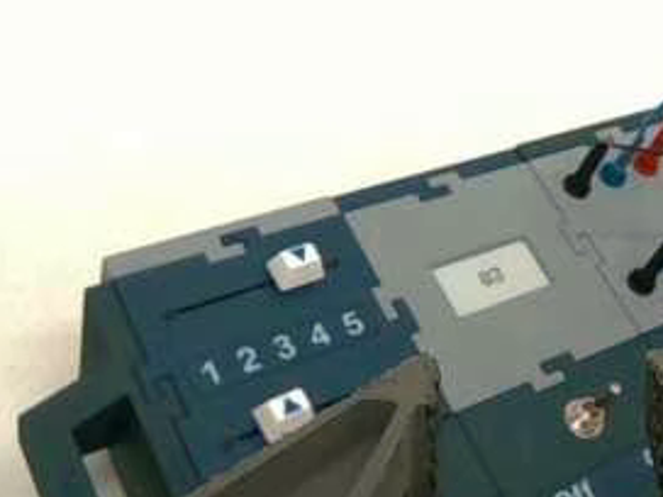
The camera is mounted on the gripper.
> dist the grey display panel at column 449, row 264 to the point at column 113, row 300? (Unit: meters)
Approx. 0.138 m
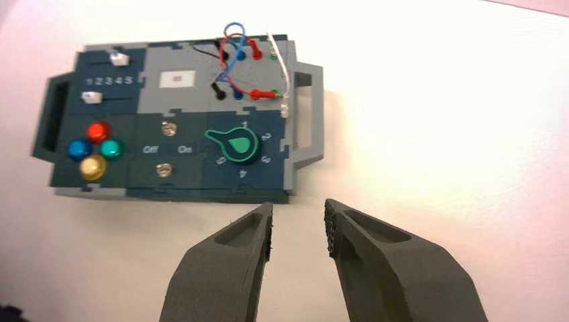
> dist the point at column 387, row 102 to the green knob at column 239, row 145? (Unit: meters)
Approx. 0.245 m
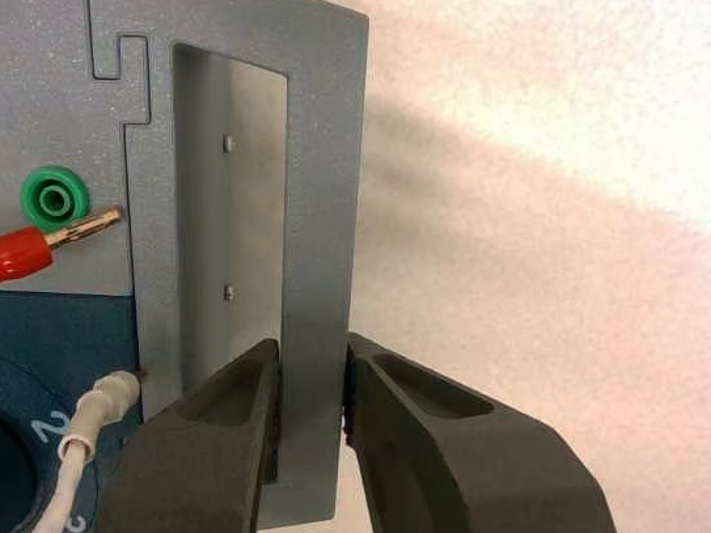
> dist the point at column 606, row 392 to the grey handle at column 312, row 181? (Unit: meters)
Approx. 0.178 m
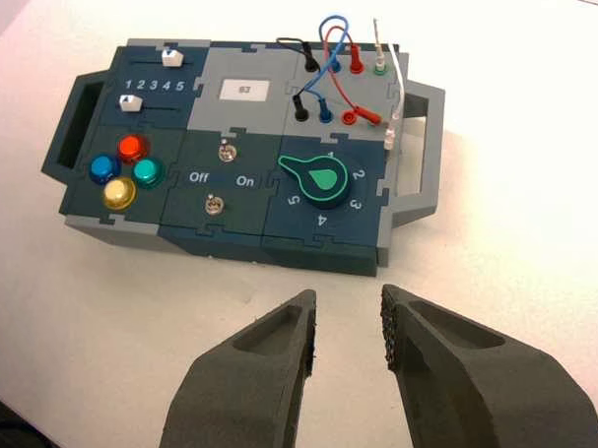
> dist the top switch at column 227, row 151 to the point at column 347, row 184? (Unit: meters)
Approx. 0.126 m
